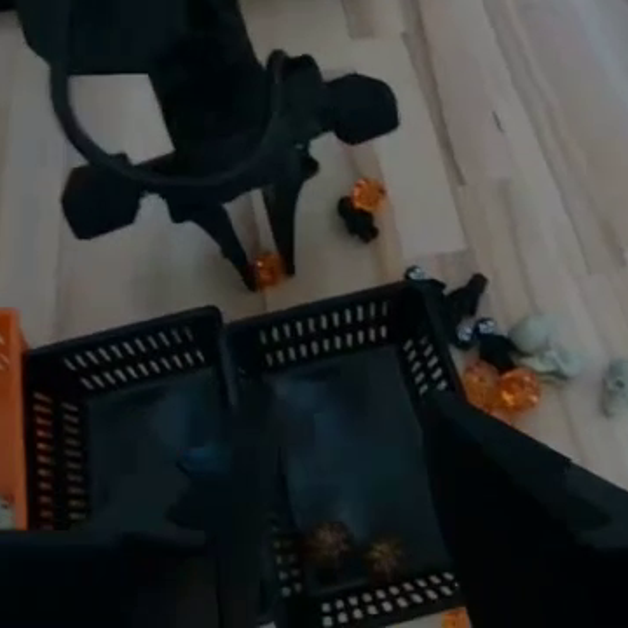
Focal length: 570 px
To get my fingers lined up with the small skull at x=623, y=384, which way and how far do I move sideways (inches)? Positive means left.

-6.9

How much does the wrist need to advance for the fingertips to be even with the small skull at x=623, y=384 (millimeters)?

189

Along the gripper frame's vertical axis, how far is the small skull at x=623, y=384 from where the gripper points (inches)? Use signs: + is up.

-3.6

